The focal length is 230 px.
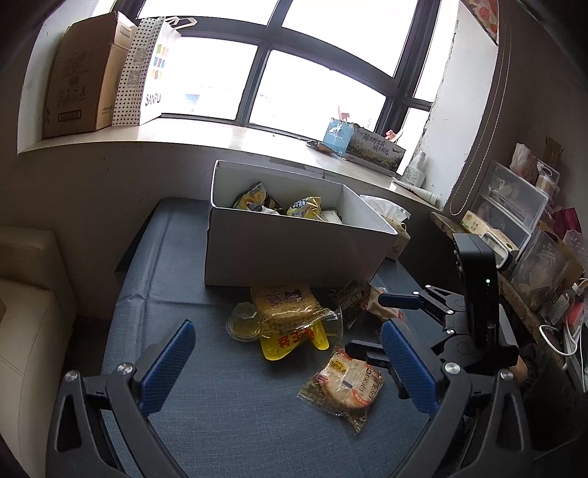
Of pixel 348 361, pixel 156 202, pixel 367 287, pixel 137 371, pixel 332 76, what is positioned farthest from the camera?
pixel 332 76

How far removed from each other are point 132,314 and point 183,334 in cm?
19.0

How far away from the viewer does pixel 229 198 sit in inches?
17.01

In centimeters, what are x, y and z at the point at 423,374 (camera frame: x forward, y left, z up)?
(6.6, -5.1, -4.5)

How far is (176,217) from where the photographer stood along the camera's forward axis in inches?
16.02

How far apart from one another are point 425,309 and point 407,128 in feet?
3.663

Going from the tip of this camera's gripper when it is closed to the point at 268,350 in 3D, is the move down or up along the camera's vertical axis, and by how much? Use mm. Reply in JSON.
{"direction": "down", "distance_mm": 74}

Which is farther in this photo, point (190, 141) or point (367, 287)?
point (190, 141)

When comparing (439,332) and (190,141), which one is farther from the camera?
(190,141)

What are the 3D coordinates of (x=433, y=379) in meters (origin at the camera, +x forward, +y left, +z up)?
(0.060, -0.052, -0.045)

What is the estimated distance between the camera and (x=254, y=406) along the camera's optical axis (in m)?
0.188

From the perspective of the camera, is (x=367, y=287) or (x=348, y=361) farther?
(x=367, y=287)

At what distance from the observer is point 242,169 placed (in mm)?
408

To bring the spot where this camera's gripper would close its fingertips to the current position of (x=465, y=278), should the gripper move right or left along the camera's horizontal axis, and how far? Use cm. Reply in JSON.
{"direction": "right", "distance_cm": 12.7}

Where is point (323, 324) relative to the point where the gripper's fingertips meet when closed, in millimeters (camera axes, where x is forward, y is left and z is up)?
(149, -44, -56)

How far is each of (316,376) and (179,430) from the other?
0.157 m

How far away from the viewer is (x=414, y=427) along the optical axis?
0.629ft

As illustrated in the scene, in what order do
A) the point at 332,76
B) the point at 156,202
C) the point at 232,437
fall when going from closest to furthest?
the point at 232,437
the point at 156,202
the point at 332,76

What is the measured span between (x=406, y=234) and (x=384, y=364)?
1.364 feet

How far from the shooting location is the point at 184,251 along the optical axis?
33.8 cm

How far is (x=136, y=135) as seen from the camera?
0.404 metres

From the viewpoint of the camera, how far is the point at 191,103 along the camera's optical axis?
0.773m

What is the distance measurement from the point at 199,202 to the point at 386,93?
110.4cm

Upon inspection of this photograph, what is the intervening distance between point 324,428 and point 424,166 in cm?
99.5

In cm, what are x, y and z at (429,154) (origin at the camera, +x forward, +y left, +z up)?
(77.4, -60.3, 43.4)

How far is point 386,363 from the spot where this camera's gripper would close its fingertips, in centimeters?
10.1

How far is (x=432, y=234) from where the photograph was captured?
78.3cm
